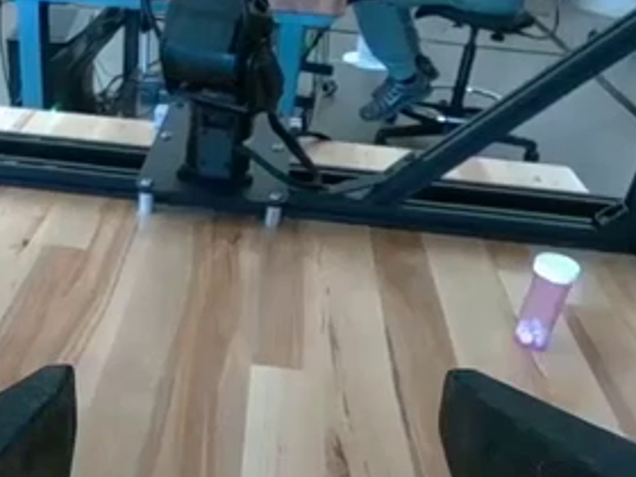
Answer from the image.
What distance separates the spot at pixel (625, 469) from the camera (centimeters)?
7.8cm
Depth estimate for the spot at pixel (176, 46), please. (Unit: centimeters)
54.5cm
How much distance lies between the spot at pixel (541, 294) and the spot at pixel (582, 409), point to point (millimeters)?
76mm
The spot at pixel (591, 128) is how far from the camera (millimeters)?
3337mm
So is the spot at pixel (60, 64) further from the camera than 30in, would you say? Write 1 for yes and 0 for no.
1
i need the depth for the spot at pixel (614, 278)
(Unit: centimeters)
62.0cm
